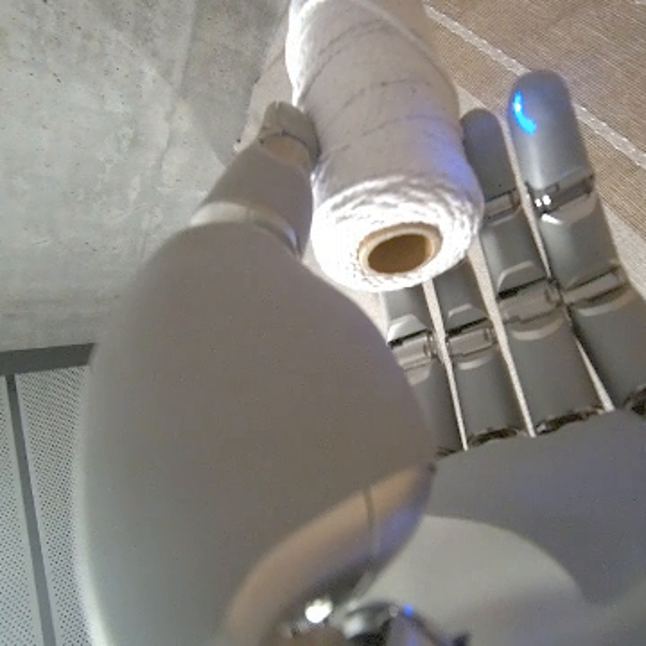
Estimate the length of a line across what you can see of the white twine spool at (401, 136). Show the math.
True span ≈ 4.1 cm
Edge pixels: (321, 148), (460, 128)
Apparent span = √((460 − 321)² + (148 − 128)²) = 140 px
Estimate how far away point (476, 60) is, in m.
0.551
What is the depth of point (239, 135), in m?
1.016
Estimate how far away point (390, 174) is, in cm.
10.1
